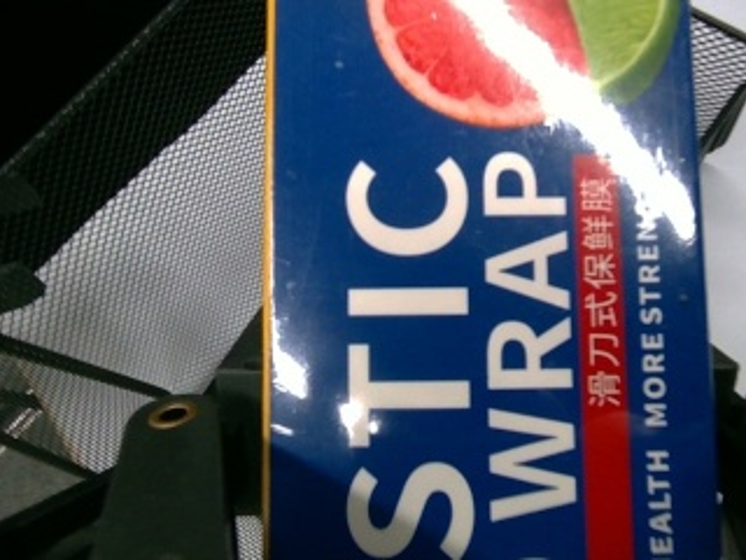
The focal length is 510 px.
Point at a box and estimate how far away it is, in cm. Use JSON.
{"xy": [488, 290], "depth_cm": 6.8}
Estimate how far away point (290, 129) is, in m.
0.070
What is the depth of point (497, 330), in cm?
6.8
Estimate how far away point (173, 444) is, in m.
0.063
